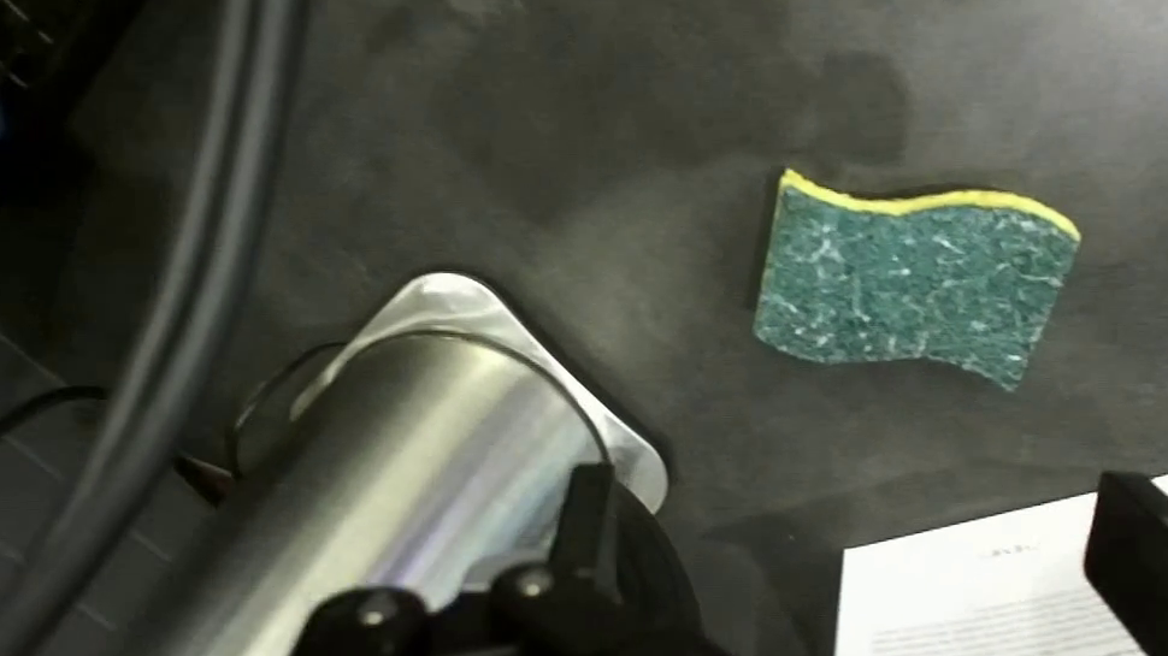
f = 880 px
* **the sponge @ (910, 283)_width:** 0.07 m.
